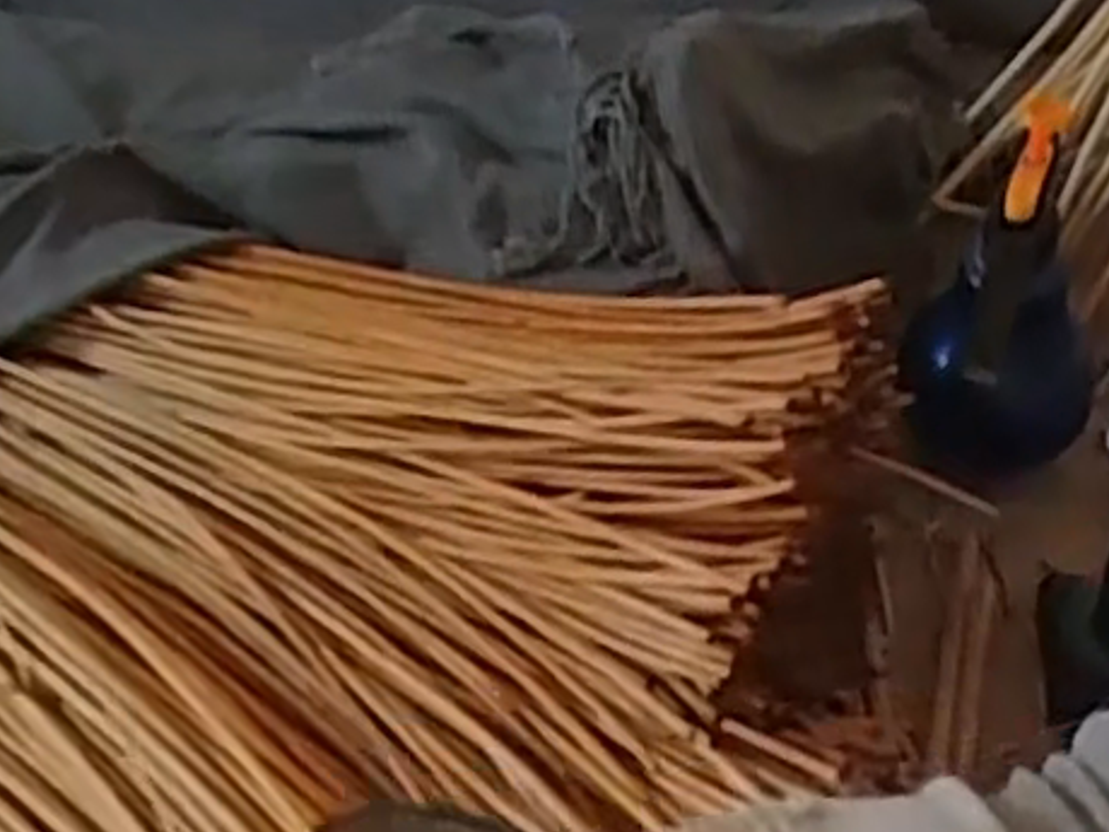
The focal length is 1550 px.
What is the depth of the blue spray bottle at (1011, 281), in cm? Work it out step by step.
Opposite edges: (1025, 102), (1054, 461)
Real size ≈ 23.3 cm
Apparent size = √((1054 − 1025)² + (461 − 102)²) = 360 px
Depth = focal length × real size / apparent size = 1550 × 23.3 / 360 = 100.3 cm
